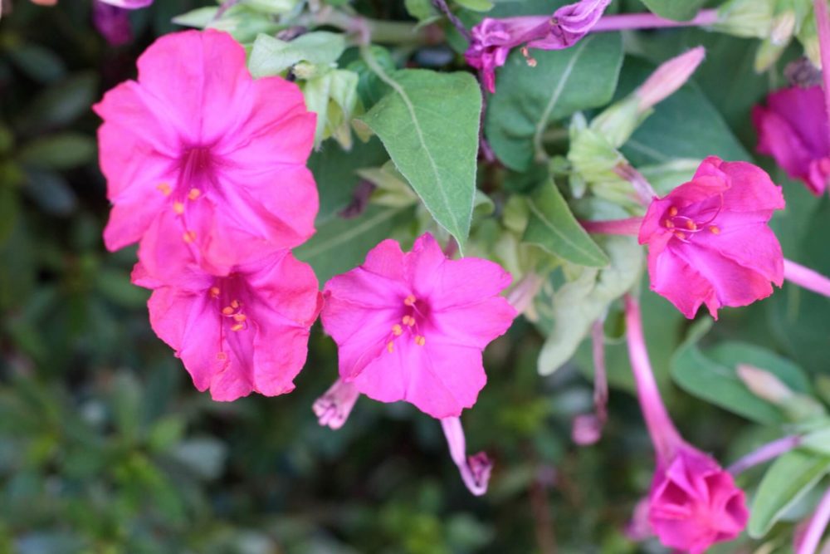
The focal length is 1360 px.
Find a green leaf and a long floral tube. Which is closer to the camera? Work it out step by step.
Green leaf: at (432, 139), depth ≈ 19.7 cm
Long floral tube: at (648, 384), depth ≈ 24.1 cm
Compare the depths: 19.7 < 24.1
Closer: green leaf
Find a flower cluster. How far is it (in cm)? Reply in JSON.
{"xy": [214, 210], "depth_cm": 19.0}
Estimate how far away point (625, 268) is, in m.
0.22
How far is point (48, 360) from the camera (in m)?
0.32
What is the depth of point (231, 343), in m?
0.20
